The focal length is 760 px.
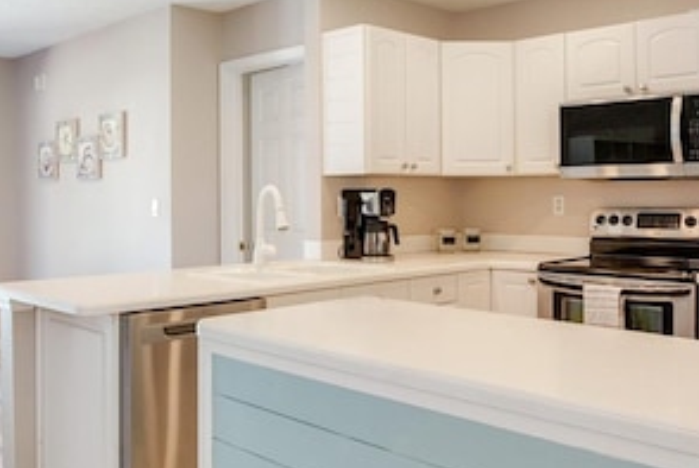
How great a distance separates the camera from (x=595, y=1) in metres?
4.51

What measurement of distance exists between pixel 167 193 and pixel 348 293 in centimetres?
182

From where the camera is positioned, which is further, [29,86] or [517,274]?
[29,86]

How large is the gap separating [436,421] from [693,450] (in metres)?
0.49

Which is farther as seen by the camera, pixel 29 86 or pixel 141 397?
pixel 29 86

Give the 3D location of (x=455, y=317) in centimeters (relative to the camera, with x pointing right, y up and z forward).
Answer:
(29, -23, 214)

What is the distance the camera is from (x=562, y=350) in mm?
1701

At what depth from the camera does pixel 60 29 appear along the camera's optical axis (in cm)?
529

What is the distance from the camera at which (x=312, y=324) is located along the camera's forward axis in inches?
78.8

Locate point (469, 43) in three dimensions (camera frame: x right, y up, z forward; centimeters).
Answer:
(71, 114, 452)

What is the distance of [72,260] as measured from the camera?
5738 millimetres

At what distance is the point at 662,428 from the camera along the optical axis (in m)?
1.19

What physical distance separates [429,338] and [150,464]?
4.66ft

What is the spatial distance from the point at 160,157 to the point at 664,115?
2.93 meters

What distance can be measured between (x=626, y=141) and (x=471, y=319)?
7.59ft

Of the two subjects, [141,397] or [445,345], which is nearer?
[445,345]

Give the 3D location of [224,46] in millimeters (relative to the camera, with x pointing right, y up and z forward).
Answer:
(-841, 1261, 4960)

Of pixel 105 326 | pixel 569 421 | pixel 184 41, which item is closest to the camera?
pixel 569 421

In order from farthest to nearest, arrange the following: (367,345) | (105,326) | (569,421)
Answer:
(105,326)
(367,345)
(569,421)

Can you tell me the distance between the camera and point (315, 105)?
4.27 m

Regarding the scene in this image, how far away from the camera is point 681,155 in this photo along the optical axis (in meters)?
3.82

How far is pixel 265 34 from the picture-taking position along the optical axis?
4.67 m

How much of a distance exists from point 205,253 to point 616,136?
2.58 m
